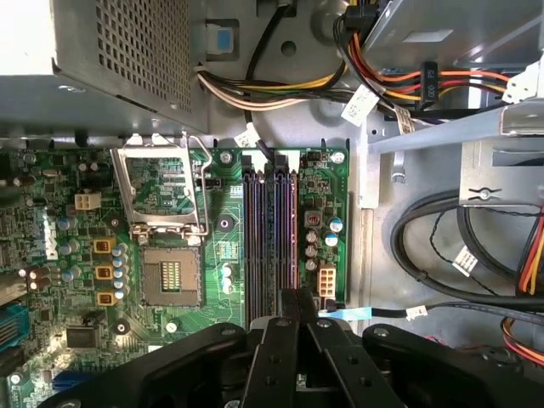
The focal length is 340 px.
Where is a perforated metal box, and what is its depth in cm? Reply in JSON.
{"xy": [128, 50], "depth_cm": 11.1}
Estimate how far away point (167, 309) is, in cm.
23.3
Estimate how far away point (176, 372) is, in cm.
9.1
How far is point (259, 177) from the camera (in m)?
0.209
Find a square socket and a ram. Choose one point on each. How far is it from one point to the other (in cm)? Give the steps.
Square socket: pixel (170, 280), depth: about 22.9 cm
Ram: pixel (293, 230), depth: about 21.2 cm
Gap in the image plane: about 9.0 cm
Depth gap = 22.9 - 21.2 = 1.7 cm
Distance = sqrt(gap in the image plane^2 + depth gap^2) = sqrt(9.0^2 + 1.7^2) = 9.2 cm
